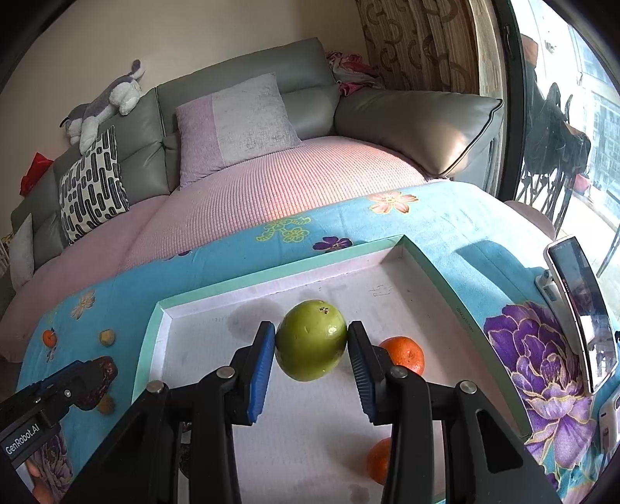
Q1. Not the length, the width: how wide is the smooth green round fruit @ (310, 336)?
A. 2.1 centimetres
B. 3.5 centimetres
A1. B.

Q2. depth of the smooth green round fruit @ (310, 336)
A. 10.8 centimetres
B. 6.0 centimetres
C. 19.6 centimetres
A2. A.

